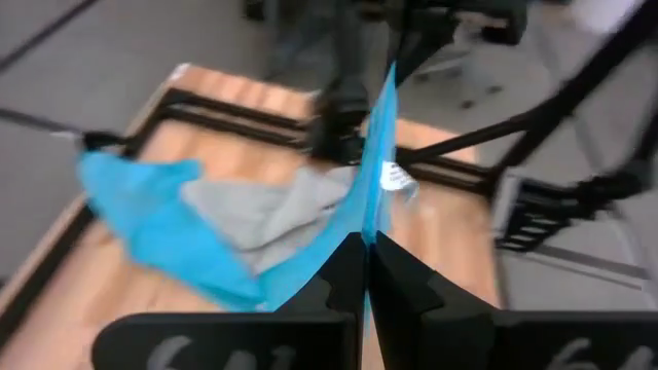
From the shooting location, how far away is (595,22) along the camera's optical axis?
9.611 ft

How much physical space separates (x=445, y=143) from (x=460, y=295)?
684mm

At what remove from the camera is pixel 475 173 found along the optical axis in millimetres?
789

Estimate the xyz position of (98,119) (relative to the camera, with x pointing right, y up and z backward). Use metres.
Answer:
(-1.188, 0.349, -1.675)

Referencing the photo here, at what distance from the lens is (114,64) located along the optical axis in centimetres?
193.3

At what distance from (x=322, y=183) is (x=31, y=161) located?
156.4 centimetres

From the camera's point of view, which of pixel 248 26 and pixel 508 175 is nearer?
pixel 508 175

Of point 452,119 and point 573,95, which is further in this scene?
point 452,119

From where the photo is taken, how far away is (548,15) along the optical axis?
3.317 m

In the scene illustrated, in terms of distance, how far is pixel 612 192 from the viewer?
0.725m

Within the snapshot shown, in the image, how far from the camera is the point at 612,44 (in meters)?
0.500

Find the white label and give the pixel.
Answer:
(396, 180)

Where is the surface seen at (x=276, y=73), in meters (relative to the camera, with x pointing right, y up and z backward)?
(-0.343, 0.705, -2.038)

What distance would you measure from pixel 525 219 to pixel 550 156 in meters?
1.570

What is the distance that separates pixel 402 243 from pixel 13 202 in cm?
159.6

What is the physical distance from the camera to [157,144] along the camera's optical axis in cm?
66.8

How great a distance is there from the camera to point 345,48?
1.908 ft

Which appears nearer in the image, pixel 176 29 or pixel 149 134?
pixel 149 134
